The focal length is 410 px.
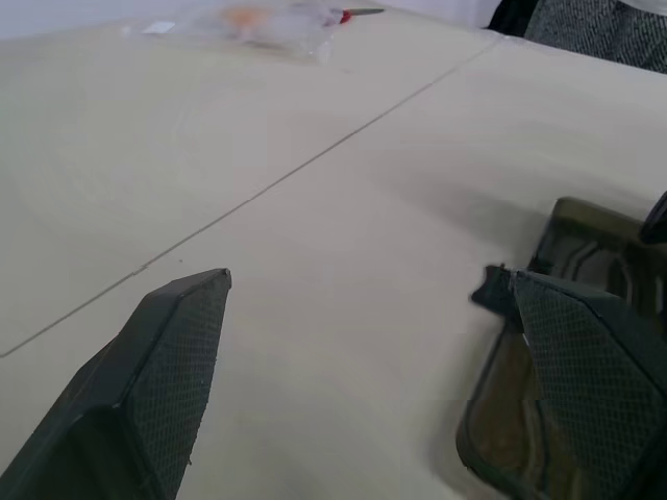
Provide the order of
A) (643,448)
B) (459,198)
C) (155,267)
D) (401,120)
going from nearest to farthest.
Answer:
1. (643,448)
2. (155,267)
3. (459,198)
4. (401,120)

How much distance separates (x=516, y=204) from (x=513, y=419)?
16.3 cm

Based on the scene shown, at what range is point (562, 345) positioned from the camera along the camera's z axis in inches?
3.15

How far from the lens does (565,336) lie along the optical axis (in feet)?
0.26

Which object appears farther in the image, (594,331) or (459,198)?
(459,198)

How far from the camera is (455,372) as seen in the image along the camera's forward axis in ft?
0.57

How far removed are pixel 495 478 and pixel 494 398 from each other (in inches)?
1.17

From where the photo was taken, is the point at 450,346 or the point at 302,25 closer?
the point at 450,346

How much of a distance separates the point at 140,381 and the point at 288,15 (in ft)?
1.84

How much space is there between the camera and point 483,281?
21.7cm

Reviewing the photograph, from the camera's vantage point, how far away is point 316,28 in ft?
1.71

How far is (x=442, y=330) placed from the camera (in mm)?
189

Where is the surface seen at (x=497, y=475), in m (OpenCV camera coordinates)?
(0.056, 0.078, 0.141)

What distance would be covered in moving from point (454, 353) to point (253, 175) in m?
0.17

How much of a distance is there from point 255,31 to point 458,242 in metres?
0.38

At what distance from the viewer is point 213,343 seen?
88mm

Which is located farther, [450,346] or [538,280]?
[450,346]

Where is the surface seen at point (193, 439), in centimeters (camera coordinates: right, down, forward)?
(-2.6, 3.5, 7.5)

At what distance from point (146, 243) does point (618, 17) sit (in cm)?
89.1

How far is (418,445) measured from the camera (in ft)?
0.49

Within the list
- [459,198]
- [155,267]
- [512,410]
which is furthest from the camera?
[459,198]

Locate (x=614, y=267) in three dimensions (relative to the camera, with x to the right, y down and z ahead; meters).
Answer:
(0.157, 0.009, 0.229)

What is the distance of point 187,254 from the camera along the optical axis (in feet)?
0.71
